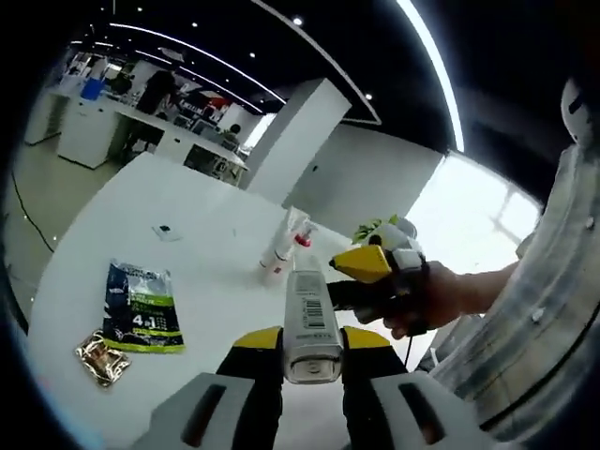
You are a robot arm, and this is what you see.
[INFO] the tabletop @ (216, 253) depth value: 17 in
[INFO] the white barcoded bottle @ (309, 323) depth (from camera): 4 in
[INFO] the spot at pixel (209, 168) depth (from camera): 117 in
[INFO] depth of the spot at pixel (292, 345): 3 in
